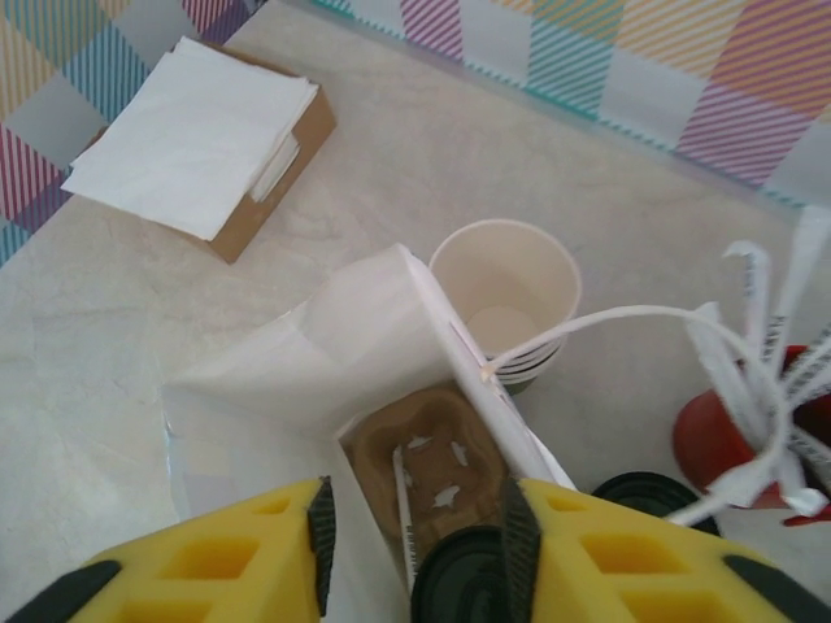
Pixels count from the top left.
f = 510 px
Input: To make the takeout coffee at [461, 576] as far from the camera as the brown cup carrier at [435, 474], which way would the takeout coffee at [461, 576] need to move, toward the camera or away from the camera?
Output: away from the camera
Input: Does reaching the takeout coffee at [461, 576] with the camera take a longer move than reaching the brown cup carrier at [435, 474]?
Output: no
